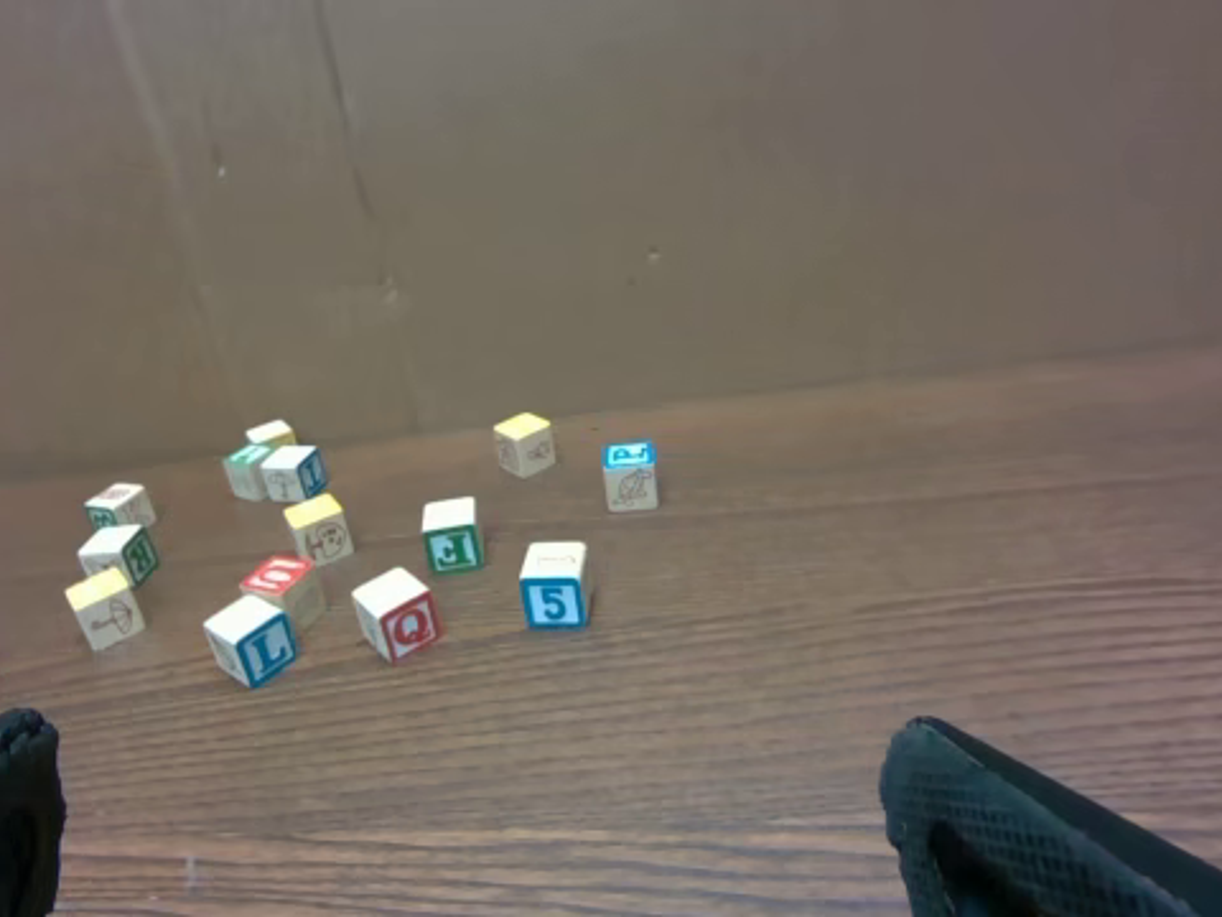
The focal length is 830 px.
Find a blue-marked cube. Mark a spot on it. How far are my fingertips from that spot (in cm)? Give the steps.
Where the fingertips would meet: pixel (490, 758), depth ≈ 9.5 cm
Blue-marked cube: pixel (553, 587), depth ≈ 39.4 cm
Ahead = object depth − fingertip depth = 39.4 − 9.5 = 29.9 cm
Right of the fingertips ≈ 3.0 cm
Down from the fingertips ≈ 2.8 cm
Total distance = √(ahead² + right² + down²) = √(29.9² + 3.0² + 2.8²) = 30.2 cm
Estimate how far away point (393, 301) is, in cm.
61.2
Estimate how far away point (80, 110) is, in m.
0.578
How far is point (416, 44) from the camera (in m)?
0.531
